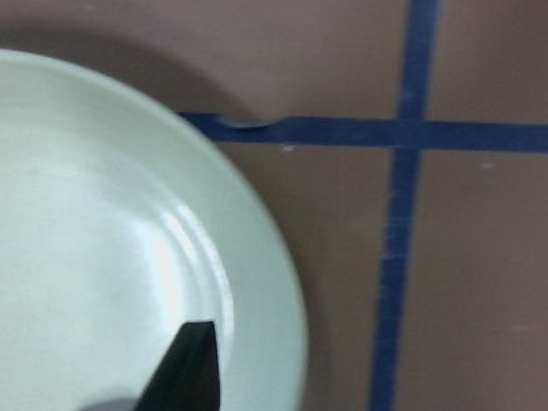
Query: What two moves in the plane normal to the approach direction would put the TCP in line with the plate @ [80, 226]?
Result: left 10.9 cm; up 1.0 cm
